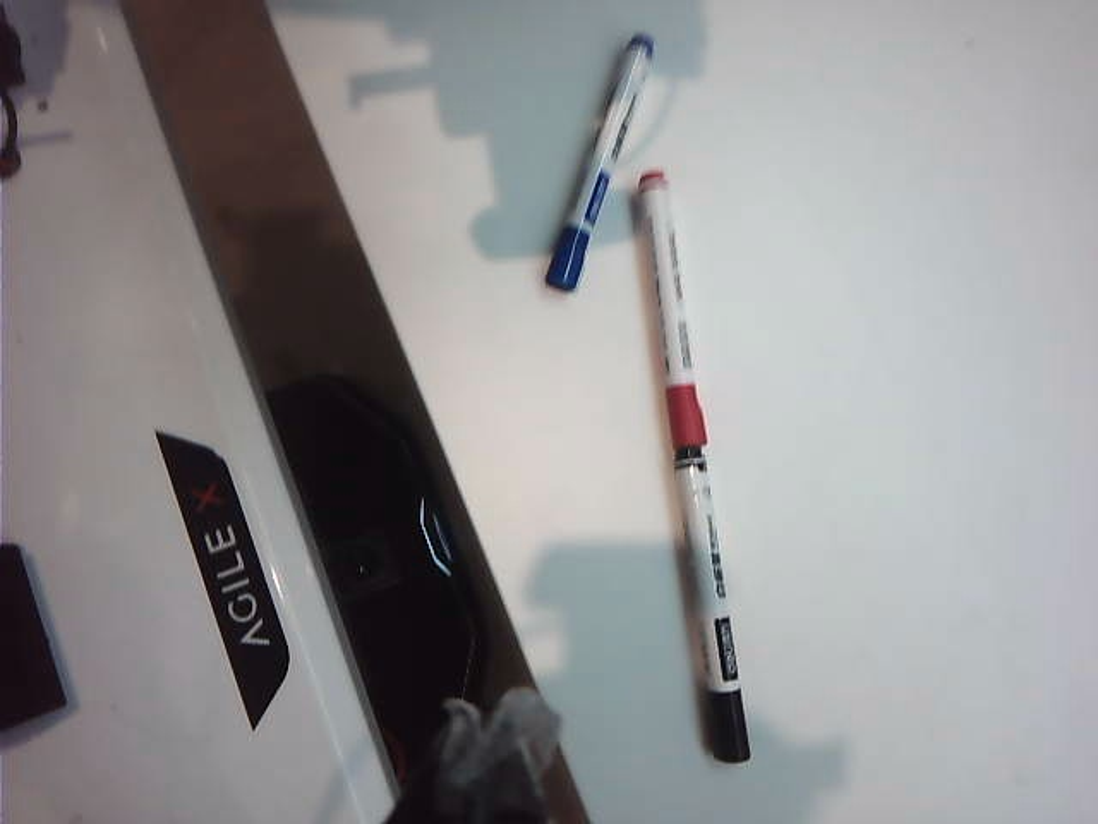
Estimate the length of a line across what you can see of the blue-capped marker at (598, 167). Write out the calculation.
Physical span ~ 14.3 cm
Opposite edges: (558, 288), (642, 35)
Span in the image = sqrt((642 - 558)**2 + (288 - 35)**2) = 267 px
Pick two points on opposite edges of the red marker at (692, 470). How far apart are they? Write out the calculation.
Physical span ~ 28.7 cm
Opposite edges: (652, 170), (732, 761)
Span in the image = sqrt((732 - 652)**2 + (761 - 170)**2) = 596 px
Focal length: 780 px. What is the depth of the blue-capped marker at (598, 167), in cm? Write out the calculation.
Depth = focal length * physical span / span in the image = 780 * 14.3 / 267 = 41.8 cm
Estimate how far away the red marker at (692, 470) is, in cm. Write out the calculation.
Depth = focal length * physical span / span in the image = 780 * 28.7 / 596 = 37.6 cm
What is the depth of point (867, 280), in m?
0.407
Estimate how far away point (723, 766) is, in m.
0.368
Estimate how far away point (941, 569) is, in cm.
38.5
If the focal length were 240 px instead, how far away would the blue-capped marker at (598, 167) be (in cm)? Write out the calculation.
Depth = focal length * physical span / span in the image = 240 * 14.3 / 267 = 12.9 cm
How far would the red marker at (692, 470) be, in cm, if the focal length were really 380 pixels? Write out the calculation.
Depth = focal length * physical span / span in the image = 380 * 28.7 / 596 = 18.3 cm
